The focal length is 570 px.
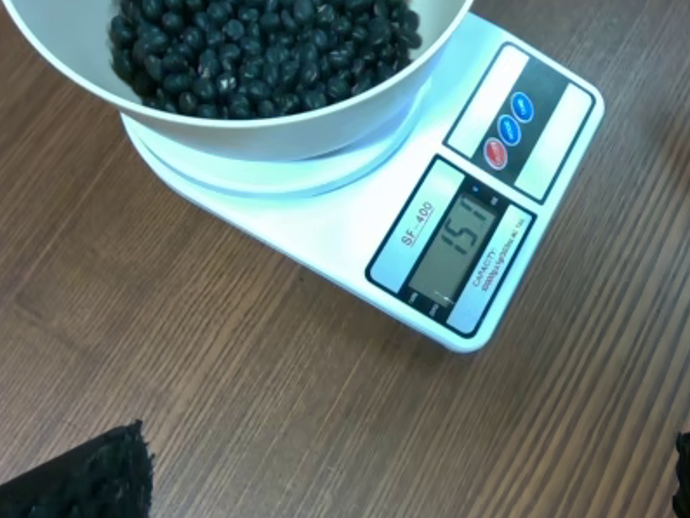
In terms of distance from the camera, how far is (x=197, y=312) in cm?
27.0

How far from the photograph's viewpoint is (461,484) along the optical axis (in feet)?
0.799

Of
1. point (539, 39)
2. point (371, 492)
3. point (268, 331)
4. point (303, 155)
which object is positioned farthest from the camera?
point (539, 39)

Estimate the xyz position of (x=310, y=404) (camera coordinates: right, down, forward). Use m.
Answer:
(-0.015, 0.065, 0.256)

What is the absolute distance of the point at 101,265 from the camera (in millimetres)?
278

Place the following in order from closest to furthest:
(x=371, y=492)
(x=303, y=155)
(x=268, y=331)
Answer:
(x=303, y=155)
(x=371, y=492)
(x=268, y=331)

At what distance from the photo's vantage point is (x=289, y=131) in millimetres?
185

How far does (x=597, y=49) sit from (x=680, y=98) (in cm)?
5.3

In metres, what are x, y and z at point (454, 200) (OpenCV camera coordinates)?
(0.050, -0.027, 0.255)

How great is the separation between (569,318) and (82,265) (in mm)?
229

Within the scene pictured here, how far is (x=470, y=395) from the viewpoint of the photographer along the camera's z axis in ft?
0.831

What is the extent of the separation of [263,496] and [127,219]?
0.466 feet

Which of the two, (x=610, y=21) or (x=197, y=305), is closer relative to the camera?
(x=197, y=305)

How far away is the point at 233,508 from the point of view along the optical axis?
24.7cm

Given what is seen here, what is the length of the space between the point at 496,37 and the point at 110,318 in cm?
22.6

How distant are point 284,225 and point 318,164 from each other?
0.104ft

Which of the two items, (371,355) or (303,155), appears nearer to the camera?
(303,155)

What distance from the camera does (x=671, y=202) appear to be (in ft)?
0.892

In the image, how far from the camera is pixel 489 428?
249 millimetres

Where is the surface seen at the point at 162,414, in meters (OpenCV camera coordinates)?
(-0.078, 0.068, 0.259)

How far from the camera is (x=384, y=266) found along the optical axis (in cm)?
24.7

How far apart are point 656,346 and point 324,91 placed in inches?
7.64

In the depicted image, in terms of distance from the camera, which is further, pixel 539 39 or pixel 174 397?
pixel 539 39
